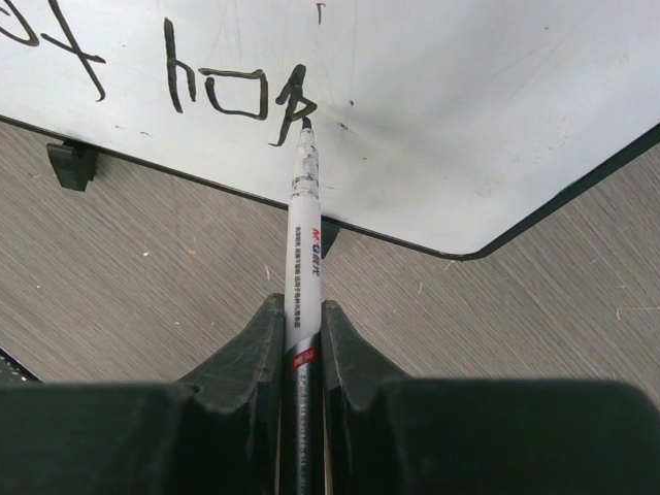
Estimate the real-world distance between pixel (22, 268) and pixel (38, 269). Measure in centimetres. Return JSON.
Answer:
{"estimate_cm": 1.1}
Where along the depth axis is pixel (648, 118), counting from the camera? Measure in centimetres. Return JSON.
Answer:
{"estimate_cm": 13.2}
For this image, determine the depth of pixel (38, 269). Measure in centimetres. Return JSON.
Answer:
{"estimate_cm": 27.8}
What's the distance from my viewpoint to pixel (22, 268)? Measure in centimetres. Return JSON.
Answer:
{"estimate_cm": 27.8}
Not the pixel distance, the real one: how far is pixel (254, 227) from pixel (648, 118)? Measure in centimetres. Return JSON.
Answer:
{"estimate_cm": 19.5}
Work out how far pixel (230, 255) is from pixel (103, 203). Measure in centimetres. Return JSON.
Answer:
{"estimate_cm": 8.3}
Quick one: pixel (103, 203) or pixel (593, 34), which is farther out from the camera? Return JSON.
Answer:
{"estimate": "pixel (103, 203)"}
